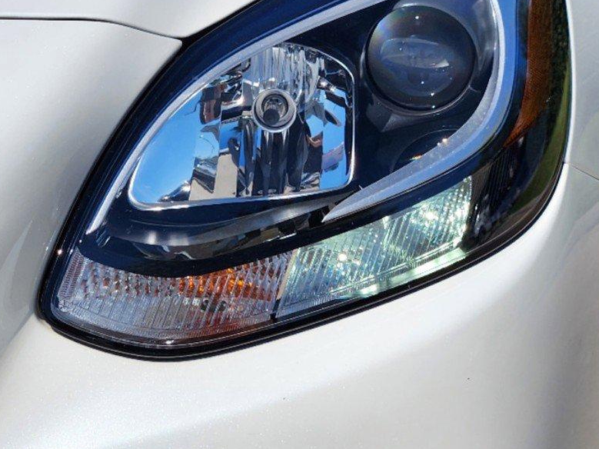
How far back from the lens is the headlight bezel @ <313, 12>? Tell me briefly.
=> The camera is 1.22 meters from the headlight bezel @ <313, 12>.
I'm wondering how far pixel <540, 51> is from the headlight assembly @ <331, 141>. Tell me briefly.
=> Around 0.15 meters, point to point.
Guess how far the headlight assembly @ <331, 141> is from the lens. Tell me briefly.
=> It's 1.20 meters away.
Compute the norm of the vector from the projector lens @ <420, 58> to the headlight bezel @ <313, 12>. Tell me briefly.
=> Just about 0.07 meters.
